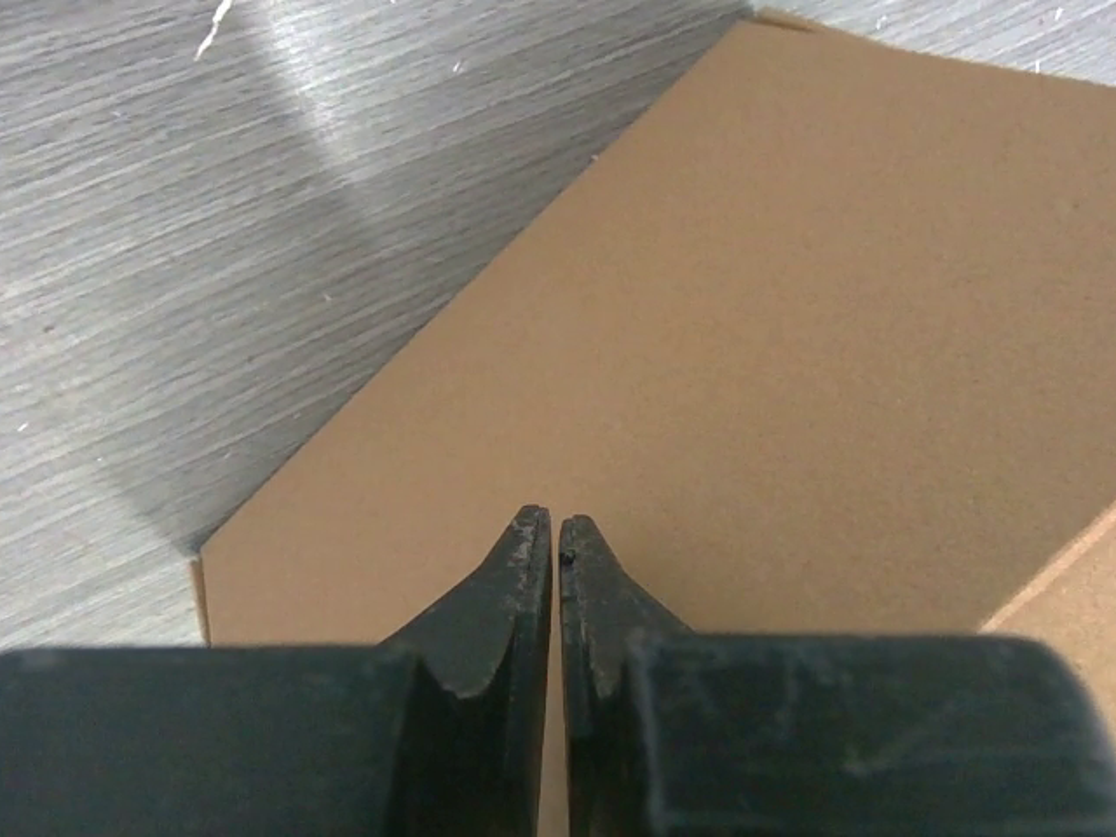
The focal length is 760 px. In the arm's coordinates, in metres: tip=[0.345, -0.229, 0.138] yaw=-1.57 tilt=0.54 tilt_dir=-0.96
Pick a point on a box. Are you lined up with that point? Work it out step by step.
Box: pixel (874, 344)
Spot straight below the gripper: (389, 296)
Error right in the picture ≈ 0.067 m
Error up in the picture ≈ 0.028 m (as if seen from straight overhead; perspective puts the point's pixel below the landing spot)
Picture right, in the arm's axes = (cos(yaw), sin(yaw)) = (cos(-1.57), sin(-1.57)) = (0.001, -1.000)
Picture up, in the arm's axes = (-sin(yaw), cos(yaw)) = (1.000, 0.001)
Move = error right × picture right + error up × picture up = 0.067 × (0.001, -1.000) + 0.028 × (1.000, 0.001) = (0.028, -0.067) m
Goal = tip + move = (0.345, -0.229) + (0.028, -0.067) = (0.373, -0.296) m
Length of the move = √(0.028² + (-0.067)²) = 0.073 m
Lined up (within 0.02 m)? 0.073 ≥ 0.02, so no
